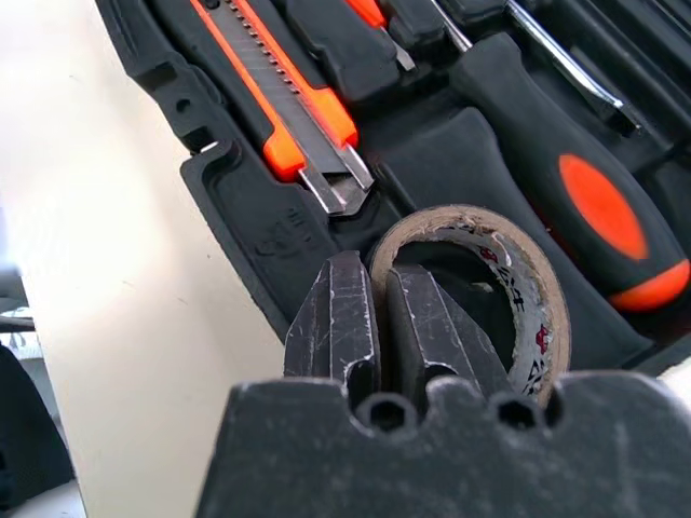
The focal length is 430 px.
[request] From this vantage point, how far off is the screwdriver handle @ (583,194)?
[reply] Approx. 118 mm
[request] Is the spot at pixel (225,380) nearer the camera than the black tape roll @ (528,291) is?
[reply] No
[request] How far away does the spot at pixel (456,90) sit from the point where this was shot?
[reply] Approx. 137 mm
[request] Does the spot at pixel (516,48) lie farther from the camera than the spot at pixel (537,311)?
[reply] Yes
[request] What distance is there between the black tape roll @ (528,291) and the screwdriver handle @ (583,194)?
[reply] Approx. 42 mm
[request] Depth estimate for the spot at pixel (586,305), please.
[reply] Approx. 111 mm
